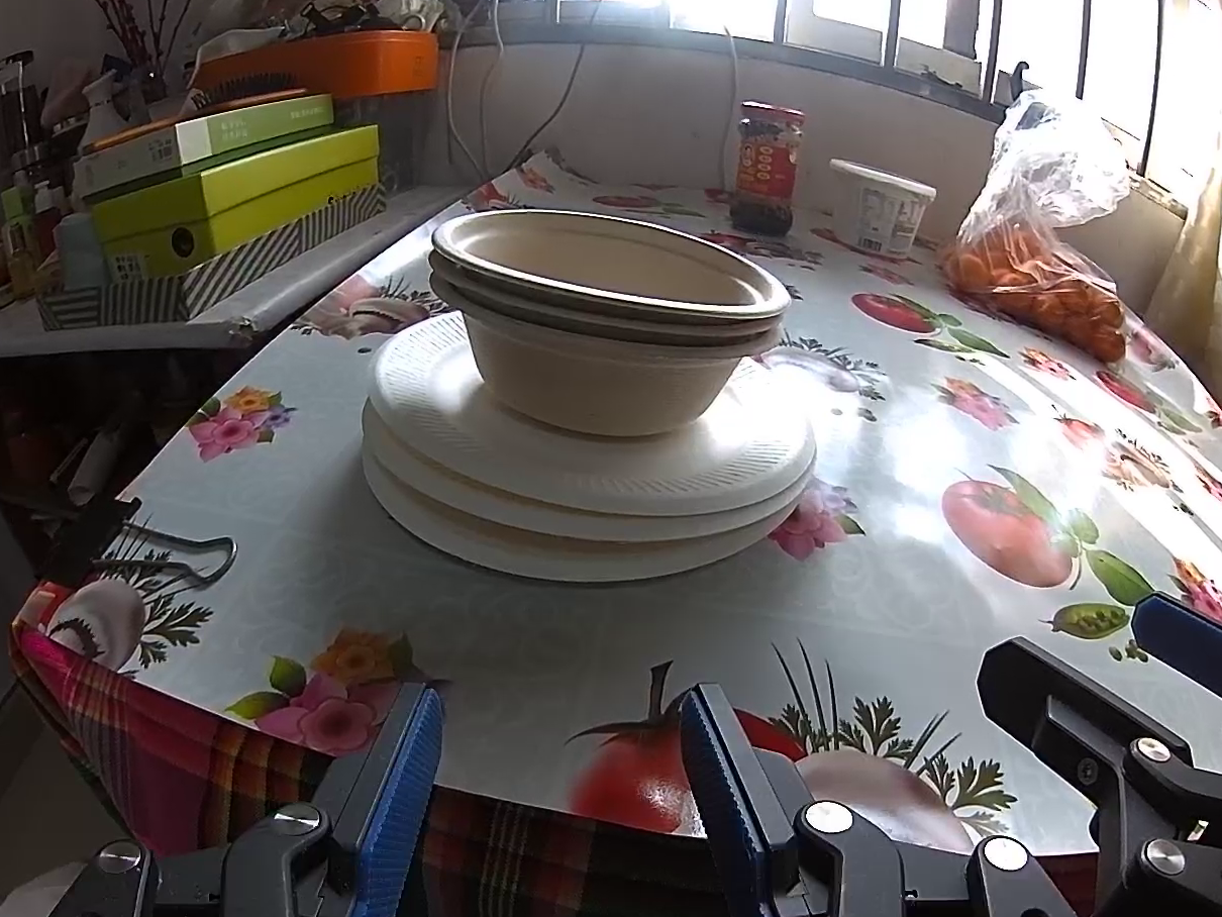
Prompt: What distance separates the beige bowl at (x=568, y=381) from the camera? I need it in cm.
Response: 19.1 cm

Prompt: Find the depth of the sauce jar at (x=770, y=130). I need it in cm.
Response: 47.0 cm

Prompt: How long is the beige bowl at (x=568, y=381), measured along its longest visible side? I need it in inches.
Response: 3.4 in

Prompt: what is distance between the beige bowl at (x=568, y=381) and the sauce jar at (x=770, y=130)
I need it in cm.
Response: 48.3 cm

